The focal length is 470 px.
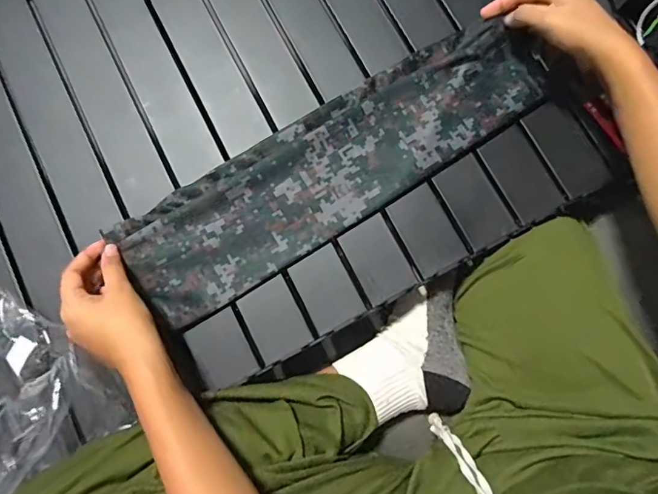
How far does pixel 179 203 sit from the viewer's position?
474 mm

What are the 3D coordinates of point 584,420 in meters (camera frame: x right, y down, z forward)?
(0.227, 0.151, 0.431)

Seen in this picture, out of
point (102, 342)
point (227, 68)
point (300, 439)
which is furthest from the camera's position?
point (227, 68)

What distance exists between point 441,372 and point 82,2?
0.57m

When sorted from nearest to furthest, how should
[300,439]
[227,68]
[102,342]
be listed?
[102,342]
[300,439]
[227,68]

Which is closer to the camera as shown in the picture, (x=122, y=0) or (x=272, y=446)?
(x=272, y=446)

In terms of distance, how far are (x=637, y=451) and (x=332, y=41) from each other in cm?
48.9

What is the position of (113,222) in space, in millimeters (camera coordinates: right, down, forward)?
(-217, -27, 478)

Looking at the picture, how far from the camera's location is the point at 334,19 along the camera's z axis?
0.51 metres

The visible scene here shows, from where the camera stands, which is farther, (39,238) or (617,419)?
(39,238)

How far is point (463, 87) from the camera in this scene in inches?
18.89

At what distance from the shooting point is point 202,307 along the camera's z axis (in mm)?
461

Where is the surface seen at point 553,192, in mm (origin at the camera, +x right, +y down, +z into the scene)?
(233, -58, 483)

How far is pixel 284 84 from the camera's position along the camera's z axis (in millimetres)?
502

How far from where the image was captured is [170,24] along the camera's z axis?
510mm

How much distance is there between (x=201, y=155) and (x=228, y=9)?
175 millimetres

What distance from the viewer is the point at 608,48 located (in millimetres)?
392

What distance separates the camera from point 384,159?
478 millimetres

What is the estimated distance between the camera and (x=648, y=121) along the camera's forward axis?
38.5 cm

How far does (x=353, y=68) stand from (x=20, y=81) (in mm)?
362

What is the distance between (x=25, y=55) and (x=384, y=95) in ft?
1.30

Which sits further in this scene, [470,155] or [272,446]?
[470,155]

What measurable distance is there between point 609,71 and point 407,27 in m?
0.21
